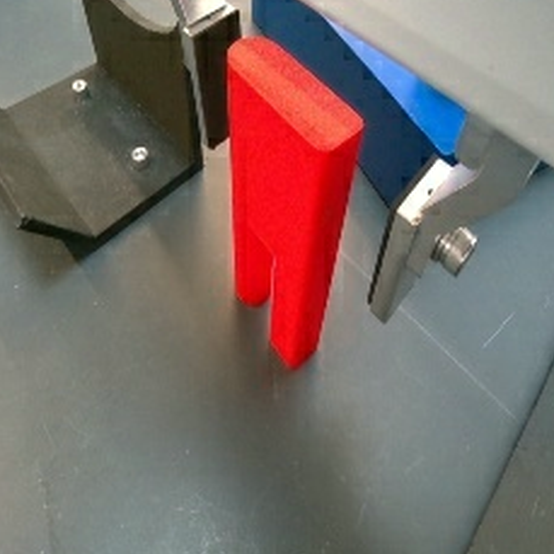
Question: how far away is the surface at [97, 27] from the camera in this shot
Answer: 258 mm

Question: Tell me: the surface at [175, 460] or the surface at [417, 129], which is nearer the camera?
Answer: the surface at [175, 460]

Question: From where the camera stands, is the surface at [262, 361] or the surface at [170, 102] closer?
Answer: the surface at [262, 361]

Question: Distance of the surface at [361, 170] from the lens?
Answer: 256 mm

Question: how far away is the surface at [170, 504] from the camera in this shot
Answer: 155 mm

